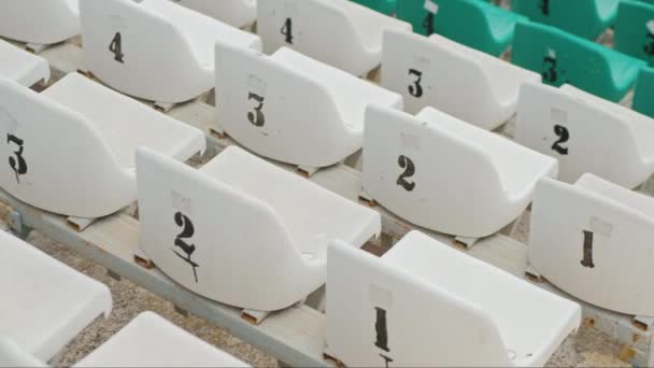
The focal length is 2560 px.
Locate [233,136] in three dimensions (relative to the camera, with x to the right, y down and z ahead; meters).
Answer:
(-0.29, -0.15, 8.05)

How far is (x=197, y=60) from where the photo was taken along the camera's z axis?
8.33 metres

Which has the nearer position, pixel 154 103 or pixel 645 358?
pixel 645 358

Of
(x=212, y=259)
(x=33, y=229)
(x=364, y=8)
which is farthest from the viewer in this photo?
(x=364, y=8)

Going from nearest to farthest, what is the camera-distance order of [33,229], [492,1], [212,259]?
[212,259], [33,229], [492,1]

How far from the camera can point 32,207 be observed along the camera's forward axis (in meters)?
7.50

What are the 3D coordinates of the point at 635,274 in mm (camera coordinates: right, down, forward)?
(800, 236, 6645)

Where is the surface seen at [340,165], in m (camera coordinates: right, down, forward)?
(0.04, -0.06, 8.10)

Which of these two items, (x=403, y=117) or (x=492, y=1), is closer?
(x=403, y=117)

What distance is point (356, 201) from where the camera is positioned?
7.80 metres

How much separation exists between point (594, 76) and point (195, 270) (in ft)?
8.74

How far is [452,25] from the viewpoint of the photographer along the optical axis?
9.73 metres

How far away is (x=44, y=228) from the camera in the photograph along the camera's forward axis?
24.7ft

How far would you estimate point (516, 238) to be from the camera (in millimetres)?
8375

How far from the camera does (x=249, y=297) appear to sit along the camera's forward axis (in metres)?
6.62

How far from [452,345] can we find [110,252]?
182cm

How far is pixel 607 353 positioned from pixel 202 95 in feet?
7.88

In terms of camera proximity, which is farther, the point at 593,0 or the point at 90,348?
the point at 593,0

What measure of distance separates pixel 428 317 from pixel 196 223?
94cm

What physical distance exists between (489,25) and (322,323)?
3.29m

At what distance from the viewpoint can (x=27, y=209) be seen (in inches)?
297

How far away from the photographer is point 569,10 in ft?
33.4

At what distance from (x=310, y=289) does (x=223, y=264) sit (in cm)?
29
